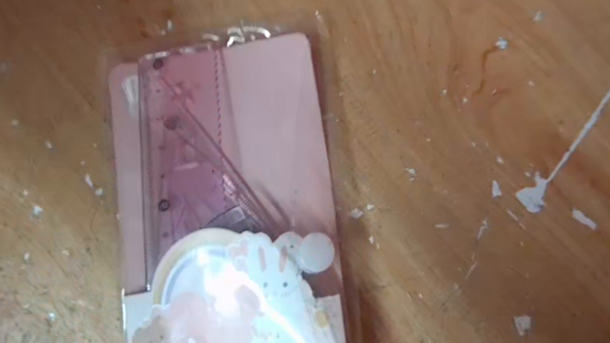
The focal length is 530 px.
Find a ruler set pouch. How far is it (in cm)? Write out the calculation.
Location: (235, 301)
Edges: (125, 336), (348, 312)
Size in pixels = √((348 - 125)² + (336 - 312)²) = 224 px
Physical size ≈ 8.0 cm
Distance = focal length · physical size / size in pixels = 530 · 8.0 / 224 = 18.9 cm
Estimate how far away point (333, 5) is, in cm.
21.3
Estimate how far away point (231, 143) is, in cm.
20.2
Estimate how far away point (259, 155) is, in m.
0.202
